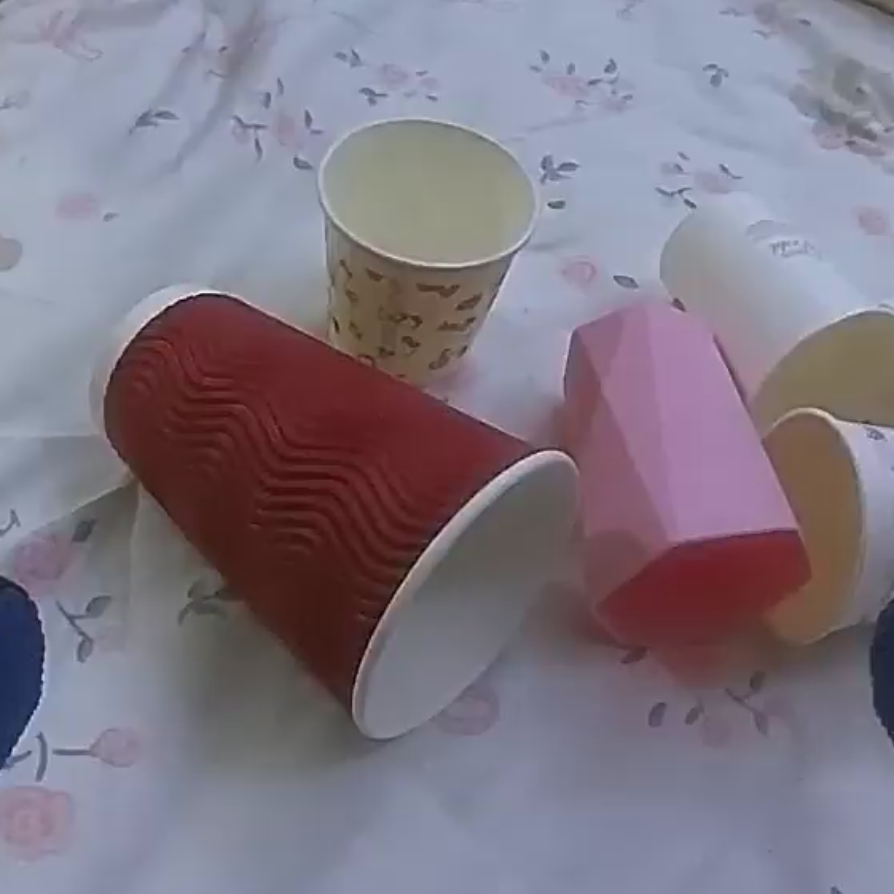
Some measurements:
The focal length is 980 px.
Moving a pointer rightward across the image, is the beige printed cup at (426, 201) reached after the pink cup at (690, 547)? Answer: no
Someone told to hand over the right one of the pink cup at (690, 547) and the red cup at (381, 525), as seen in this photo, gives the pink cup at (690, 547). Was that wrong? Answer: no
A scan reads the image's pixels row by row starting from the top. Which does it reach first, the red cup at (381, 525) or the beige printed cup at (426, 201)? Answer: the beige printed cup
